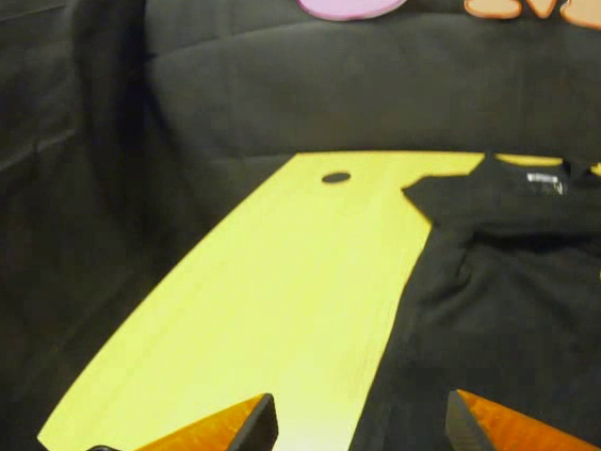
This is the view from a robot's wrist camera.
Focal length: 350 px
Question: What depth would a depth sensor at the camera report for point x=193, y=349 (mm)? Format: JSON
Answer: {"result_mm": 296}

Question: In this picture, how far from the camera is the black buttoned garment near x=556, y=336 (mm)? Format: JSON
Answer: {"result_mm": 206}

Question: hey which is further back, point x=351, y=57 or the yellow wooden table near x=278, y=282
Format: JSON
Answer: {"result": "point x=351, y=57"}

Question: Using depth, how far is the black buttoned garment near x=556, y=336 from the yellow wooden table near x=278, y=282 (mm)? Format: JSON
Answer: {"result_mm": 284}

